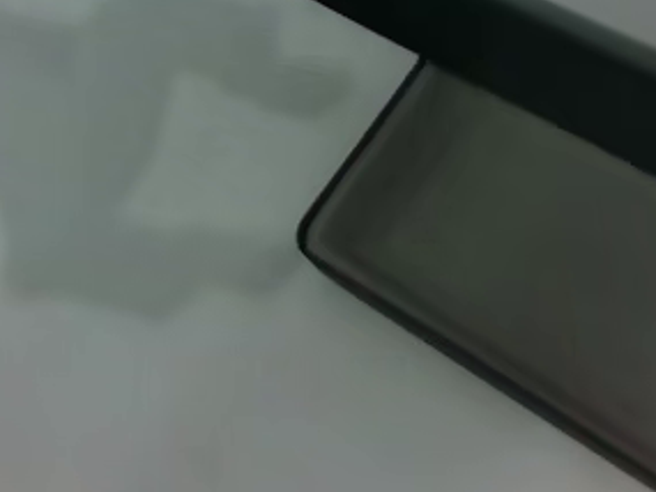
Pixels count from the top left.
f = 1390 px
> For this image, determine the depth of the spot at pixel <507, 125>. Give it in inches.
The camera is 12.9 inches from the spot at pixel <507, 125>.
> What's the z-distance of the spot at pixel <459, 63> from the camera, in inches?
Estimated at 10.4 inches.
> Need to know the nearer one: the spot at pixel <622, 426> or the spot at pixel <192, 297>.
The spot at pixel <622, 426>, by the look of it.
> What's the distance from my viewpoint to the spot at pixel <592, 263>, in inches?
Around 12.2 inches.
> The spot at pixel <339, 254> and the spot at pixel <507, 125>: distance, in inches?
Roughly 2.0 inches in a straight line.
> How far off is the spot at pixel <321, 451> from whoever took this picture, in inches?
It's 12.6 inches away.
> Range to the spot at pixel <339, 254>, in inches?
12.8 inches, roughly.
